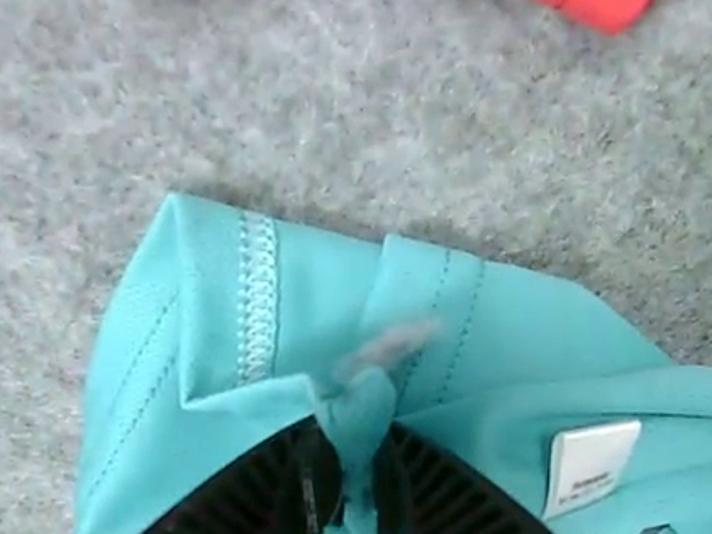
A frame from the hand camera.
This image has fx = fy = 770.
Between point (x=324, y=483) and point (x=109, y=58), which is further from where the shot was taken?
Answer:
point (x=109, y=58)
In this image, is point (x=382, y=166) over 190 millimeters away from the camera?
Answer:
no
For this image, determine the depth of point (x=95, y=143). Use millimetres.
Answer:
148 millimeters
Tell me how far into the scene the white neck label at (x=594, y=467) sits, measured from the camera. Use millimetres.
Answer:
147 millimeters
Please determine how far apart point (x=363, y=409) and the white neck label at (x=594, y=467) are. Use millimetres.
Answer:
48 millimeters
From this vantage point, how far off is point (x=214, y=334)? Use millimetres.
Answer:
141 millimeters
